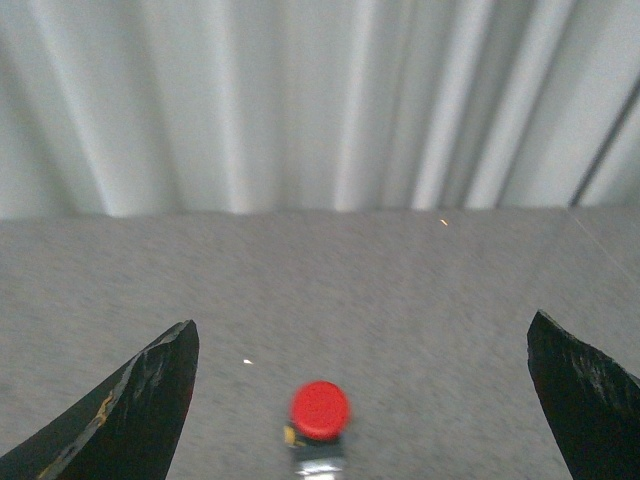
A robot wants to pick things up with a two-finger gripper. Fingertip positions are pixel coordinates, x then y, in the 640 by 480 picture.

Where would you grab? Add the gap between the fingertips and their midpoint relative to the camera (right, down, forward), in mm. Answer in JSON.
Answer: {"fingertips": [[276, 424], [360, 433]], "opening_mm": 58, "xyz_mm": [-1, 125, 272]}

